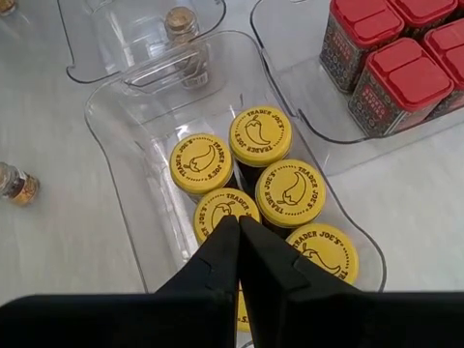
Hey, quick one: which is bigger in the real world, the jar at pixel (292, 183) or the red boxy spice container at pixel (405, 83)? the red boxy spice container
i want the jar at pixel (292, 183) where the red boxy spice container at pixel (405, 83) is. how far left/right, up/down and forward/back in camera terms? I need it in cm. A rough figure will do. right 11 cm; up 8 cm; forward 4 cm
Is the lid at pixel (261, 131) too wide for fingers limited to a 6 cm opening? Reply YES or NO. NO
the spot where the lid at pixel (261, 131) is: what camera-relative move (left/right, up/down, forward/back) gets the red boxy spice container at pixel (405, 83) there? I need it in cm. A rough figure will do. left 13 cm; down 4 cm; back 2 cm
